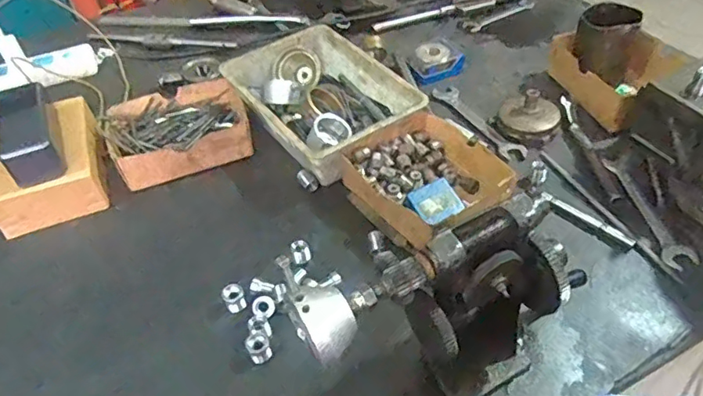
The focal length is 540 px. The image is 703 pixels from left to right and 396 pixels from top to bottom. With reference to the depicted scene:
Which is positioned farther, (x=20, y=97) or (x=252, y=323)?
(x=20, y=97)

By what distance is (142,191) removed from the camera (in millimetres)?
674

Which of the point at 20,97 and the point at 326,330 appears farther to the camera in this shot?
the point at 20,97

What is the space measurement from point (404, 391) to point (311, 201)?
25.8 centimetres

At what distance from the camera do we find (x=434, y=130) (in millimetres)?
671

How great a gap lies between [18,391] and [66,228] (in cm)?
20.9

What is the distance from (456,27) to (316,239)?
0.501 m

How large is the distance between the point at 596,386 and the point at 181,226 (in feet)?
1.523

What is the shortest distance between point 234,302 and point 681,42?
8.676ft

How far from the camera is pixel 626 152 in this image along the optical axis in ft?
2.220

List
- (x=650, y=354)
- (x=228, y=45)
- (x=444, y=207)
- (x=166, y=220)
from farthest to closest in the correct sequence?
(x=228, y=45) > (x=166, y=220) > (x=444, y=207) > (x=650, y=354)

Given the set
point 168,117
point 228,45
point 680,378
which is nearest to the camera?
point 168,117

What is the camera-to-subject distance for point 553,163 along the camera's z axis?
0.665 metres

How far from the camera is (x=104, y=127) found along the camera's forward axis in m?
0.685

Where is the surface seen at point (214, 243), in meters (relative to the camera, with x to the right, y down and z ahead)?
(-0.155, 0.051, 0.618)

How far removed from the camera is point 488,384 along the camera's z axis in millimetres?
472

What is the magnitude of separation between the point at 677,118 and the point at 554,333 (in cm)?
26.9

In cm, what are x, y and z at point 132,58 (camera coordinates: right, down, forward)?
(-36.1, -23.1, 89.7)

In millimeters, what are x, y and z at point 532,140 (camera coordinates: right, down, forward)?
(227, -72, 681)

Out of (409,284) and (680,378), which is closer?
(409,284)

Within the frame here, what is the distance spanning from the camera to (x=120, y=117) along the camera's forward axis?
0.707 meters

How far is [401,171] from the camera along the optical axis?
641 mm

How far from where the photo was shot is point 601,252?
0.571m
